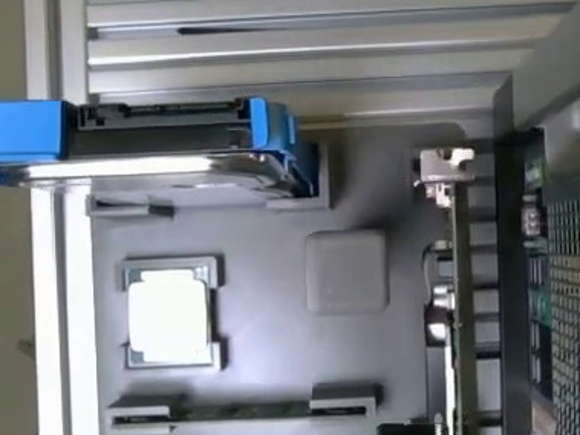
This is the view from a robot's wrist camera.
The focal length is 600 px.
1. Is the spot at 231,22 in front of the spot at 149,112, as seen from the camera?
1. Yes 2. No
2.
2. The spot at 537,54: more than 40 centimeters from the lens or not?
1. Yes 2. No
2.
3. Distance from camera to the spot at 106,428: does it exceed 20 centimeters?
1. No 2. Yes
2.
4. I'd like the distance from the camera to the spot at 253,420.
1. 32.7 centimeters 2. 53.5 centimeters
1.
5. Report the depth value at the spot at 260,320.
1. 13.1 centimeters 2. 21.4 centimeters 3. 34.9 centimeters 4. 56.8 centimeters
3.
